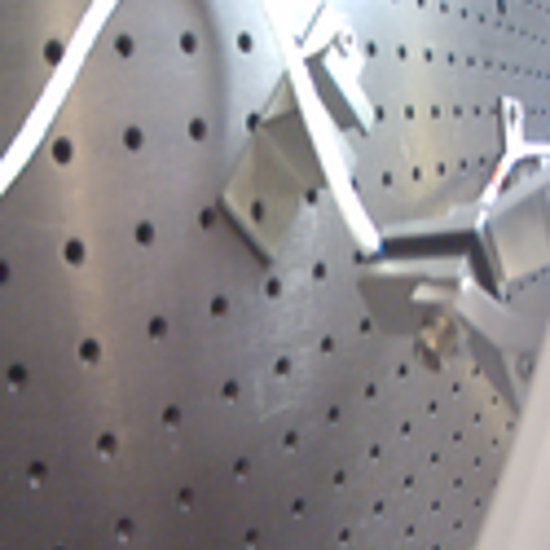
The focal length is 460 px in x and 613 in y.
Can you estimate how far the spot at x=11, y=376 is from the spot at x=68, y=323? In cm, please. Tell me briefly.
2.3 centimetres or so.
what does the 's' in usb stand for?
serial
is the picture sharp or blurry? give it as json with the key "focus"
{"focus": "blurry"}
Would you say the spot at x=11, y=376 lies more than 30 centimetres from where the camera is?
No
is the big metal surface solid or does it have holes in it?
it's covered in rows of small round holes.
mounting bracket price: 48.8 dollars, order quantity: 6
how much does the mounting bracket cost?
the mounting bracket costs 48.8 dollars.
Depth of the clip near x=305, y=125 from the viewer? In cm, please. Tell me briefly.
About 15.4 centimetres.
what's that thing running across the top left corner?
it's a long, thin white strip that looks like a cable.
Tell me the distance from the viewpoint to the spot at x=371, y=534. In cm, please. Tell me briefly.
I'd estimate 21.7 centimetres.
